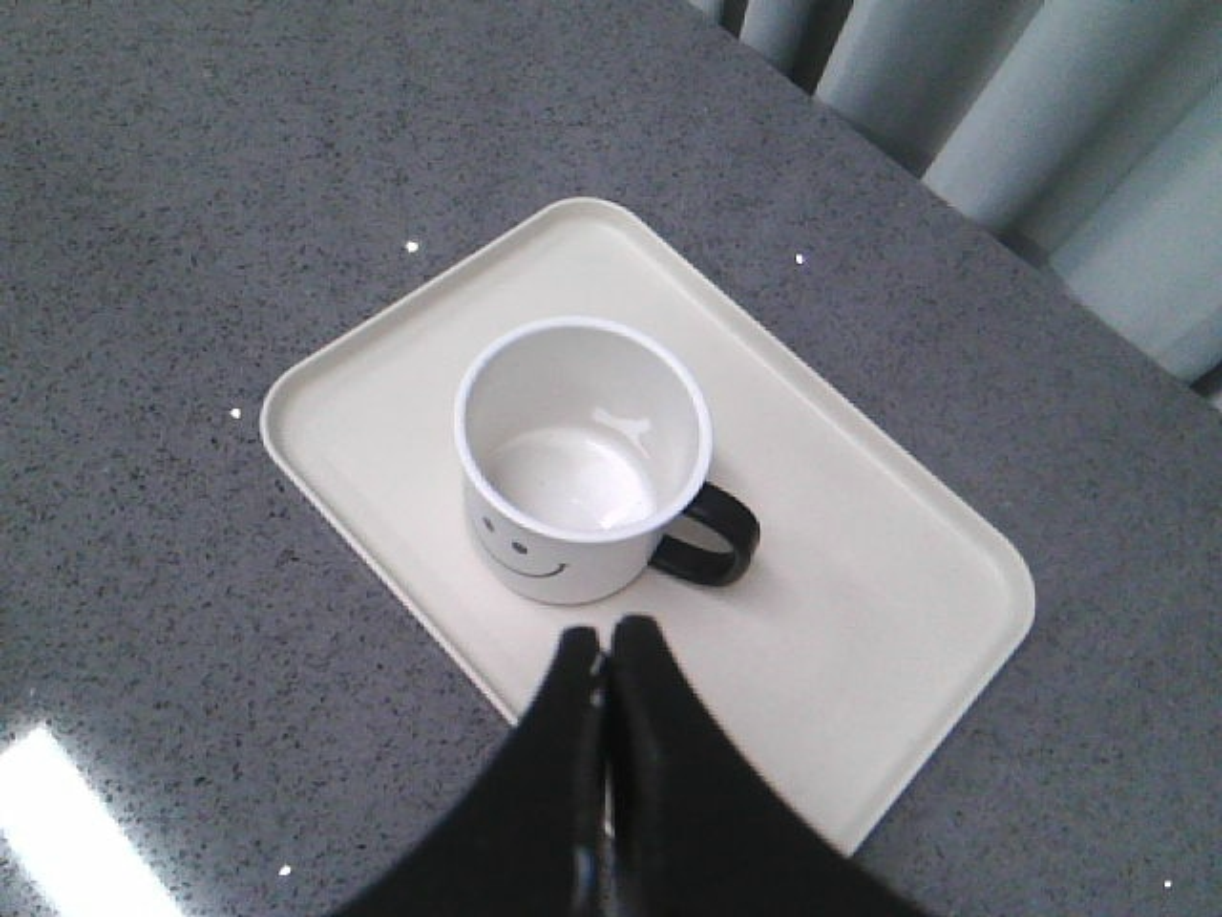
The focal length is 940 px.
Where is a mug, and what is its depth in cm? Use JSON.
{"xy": [583, 428], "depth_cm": 43.0}
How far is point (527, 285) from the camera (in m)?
0.470
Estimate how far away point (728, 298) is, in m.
0.468
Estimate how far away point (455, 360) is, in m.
0.444
